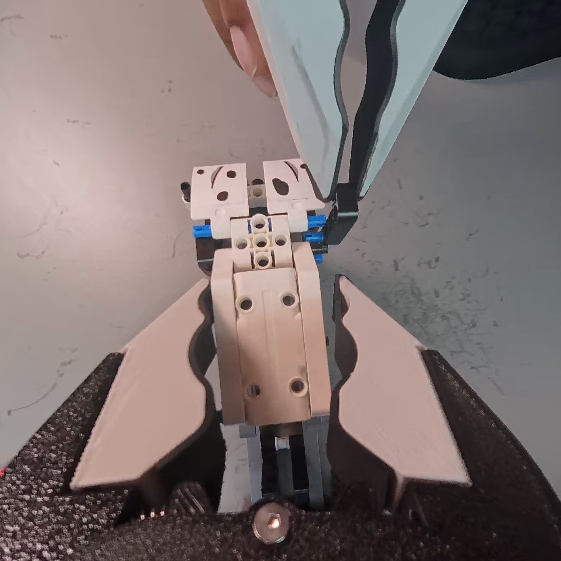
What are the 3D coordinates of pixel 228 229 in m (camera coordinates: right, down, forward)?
(-0.021, -0.020, 0.139)

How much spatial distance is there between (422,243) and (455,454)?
6.98 inches

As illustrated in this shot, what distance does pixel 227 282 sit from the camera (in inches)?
4.78

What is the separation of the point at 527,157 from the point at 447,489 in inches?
10.20

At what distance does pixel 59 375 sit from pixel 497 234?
0.296 m

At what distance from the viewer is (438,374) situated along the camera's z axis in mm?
83

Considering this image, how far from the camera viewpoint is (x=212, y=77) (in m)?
0.257

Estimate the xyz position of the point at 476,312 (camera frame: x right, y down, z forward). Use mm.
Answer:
(126, 23, 205)

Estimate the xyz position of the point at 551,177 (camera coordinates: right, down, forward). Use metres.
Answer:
(0.187, -0.068, 0.231)

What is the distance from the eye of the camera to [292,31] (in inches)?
3.80

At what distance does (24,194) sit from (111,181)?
60mm

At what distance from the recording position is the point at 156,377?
0.082 metres

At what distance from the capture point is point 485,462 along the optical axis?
61 mm

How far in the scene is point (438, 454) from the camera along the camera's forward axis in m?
0.062

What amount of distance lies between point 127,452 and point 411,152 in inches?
9.71

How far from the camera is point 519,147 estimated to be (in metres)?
0.238

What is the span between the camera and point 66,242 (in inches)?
8.74
